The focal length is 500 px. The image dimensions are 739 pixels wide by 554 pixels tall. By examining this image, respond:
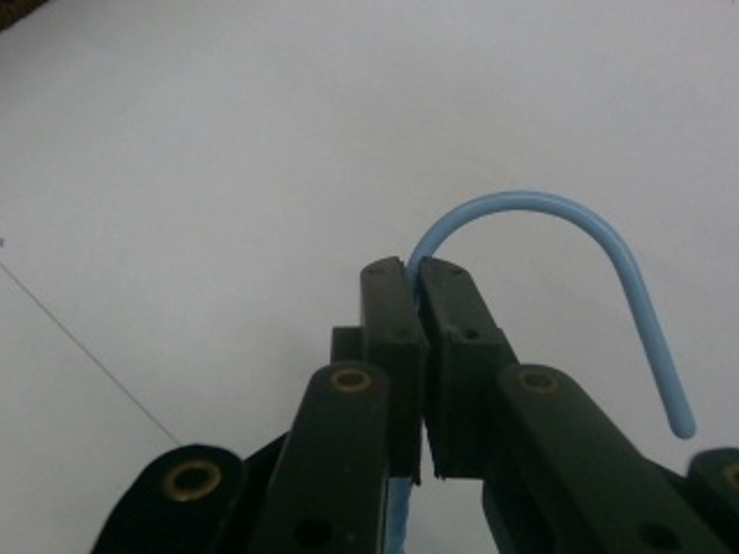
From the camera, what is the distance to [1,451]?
15.8 cm

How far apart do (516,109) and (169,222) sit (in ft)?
0.464

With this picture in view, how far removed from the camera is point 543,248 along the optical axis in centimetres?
17.8

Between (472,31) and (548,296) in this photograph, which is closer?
(548,296)

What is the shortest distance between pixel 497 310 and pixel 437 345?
9.4cm

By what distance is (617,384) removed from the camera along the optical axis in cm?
16.1

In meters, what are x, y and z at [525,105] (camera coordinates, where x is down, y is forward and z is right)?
(-0.069, 0.200, 0.062)

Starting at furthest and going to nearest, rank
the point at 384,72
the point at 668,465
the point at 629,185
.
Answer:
the point at 384,72, the point at 629,185, the point at 668,465

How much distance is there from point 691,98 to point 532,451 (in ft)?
0.652

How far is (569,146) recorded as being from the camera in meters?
0.193

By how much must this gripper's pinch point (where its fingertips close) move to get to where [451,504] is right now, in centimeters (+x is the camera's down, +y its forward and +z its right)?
(6.0, 3.7, 1.7)

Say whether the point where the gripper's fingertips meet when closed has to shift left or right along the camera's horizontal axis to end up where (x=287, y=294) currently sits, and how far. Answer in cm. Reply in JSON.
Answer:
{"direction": "left", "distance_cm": 3.6}

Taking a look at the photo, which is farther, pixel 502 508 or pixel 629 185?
pixel 629 185

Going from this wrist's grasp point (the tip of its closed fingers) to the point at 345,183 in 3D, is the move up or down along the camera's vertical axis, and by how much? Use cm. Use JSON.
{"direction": "up", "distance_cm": 4.4}

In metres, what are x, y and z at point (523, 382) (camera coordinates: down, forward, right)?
(0.015, 0.073, 0.022)

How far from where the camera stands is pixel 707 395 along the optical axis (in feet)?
0.522

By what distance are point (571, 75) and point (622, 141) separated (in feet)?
0.118

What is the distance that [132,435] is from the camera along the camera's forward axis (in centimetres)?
15.9

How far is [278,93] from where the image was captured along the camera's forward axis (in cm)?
20.5

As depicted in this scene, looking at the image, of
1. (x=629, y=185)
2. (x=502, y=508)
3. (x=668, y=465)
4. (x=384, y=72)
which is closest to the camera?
(x=502, y=508)

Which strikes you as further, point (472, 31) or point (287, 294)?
point (472, 31)

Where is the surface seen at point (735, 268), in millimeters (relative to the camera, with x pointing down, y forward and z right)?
(-3, 174, 127)

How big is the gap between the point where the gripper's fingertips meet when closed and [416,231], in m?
0.074

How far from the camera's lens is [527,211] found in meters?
0.183

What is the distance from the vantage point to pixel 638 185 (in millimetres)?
186

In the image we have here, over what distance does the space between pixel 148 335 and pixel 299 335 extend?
5.2 cm

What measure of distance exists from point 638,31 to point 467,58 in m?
0.075
